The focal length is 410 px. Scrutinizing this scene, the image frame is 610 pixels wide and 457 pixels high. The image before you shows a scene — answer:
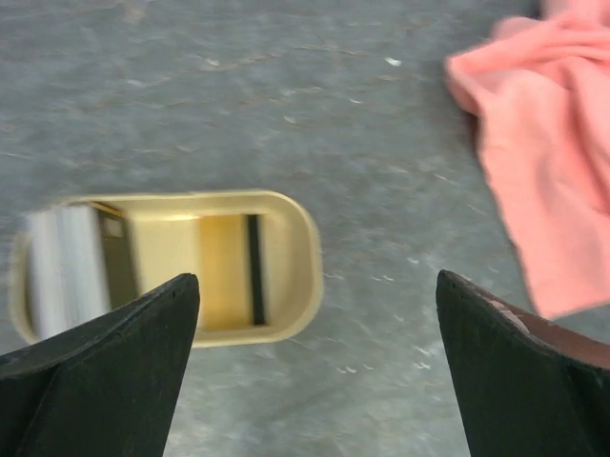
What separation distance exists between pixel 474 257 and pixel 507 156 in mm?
91

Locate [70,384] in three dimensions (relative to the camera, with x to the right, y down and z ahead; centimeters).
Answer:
(-4.1, 2.7, 7.3)

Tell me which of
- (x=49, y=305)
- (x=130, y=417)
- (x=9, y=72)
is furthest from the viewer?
(x=9, y=72)

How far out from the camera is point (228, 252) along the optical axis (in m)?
0.312

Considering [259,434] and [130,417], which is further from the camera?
[259,434]

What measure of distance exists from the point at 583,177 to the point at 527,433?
1.095 feet

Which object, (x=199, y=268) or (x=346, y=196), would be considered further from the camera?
(x=346, y=196)

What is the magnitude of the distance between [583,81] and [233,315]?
0.334m

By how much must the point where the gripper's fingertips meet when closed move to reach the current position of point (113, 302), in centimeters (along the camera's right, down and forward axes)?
(-12.7, 2.9, 12.0)

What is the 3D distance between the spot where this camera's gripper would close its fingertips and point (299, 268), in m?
0.165

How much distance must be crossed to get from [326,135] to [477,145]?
0.455 ft

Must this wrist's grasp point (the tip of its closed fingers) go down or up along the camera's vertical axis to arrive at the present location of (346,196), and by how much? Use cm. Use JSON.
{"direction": "up", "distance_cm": 4.5}

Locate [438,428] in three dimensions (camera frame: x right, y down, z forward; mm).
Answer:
(105, 157, 316)

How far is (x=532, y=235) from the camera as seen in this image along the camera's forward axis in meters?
0.346

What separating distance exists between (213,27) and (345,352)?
0.945ft

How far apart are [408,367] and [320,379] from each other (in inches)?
2.78

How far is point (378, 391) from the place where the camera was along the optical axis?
0.314 meters

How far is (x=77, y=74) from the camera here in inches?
12.78

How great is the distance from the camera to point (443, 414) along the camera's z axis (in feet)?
1.043

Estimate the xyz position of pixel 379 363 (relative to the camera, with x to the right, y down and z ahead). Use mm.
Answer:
(58, 105, 318)

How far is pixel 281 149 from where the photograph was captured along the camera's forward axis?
337 mm

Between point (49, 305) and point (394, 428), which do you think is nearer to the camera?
point (49, 305)

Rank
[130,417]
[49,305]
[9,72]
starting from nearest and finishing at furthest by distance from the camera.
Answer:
[130,417] → [49,305] → [9,72]

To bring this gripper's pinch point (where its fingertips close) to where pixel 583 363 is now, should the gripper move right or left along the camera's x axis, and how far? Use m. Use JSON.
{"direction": "right", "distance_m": 0.043}

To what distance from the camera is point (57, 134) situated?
31.5 centimetres

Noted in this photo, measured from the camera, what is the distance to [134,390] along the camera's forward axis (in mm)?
98

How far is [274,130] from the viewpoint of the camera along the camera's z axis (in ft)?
1.113
